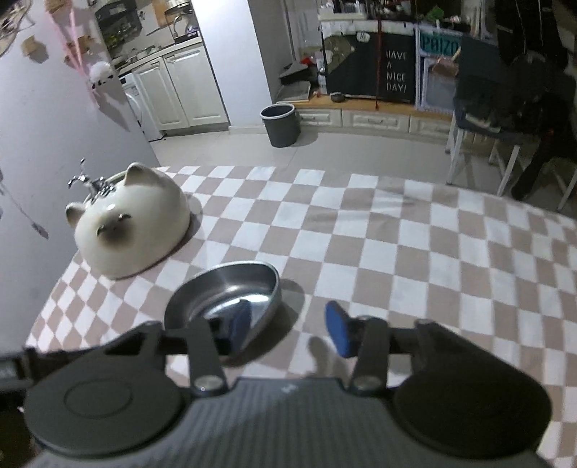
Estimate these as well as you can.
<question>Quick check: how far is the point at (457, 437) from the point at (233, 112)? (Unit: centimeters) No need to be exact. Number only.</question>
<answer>238</answer>
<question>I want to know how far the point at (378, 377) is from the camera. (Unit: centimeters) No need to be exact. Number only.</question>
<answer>6</answer>
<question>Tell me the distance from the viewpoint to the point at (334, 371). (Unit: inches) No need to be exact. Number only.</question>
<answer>9</answer>
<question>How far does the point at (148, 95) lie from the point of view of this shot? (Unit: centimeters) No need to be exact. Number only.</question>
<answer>209</answer>
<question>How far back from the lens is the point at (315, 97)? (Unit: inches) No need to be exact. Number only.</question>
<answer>72</answer>
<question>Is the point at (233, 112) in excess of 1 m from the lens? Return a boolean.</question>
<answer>True</answer>
